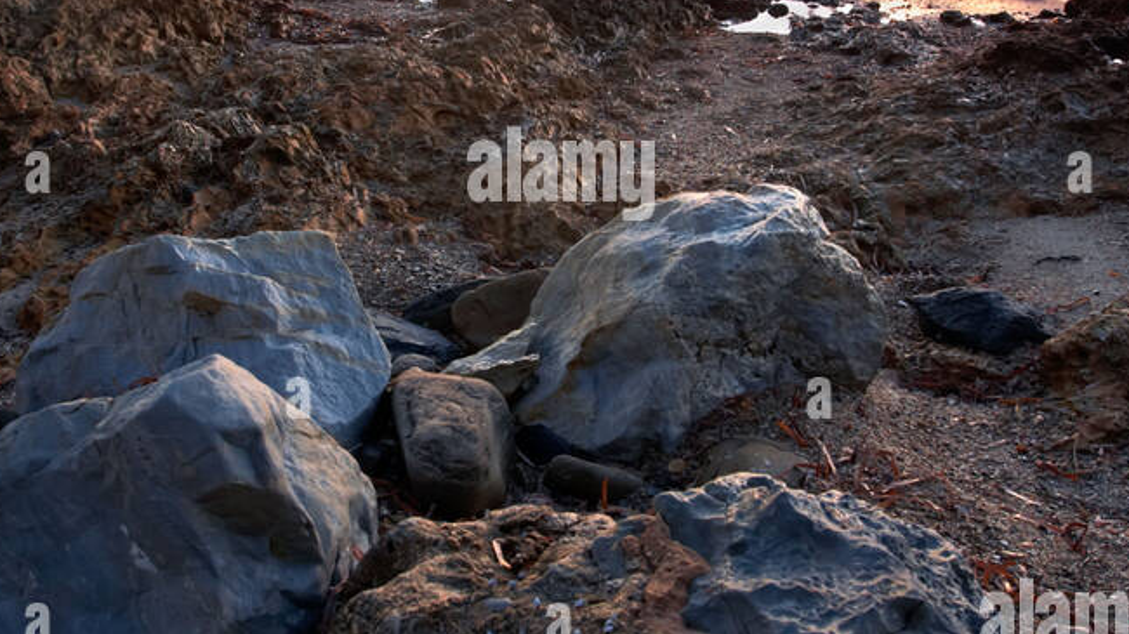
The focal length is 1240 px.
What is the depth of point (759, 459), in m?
3.807
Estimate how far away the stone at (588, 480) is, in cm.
366.0
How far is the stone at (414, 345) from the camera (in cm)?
479.3
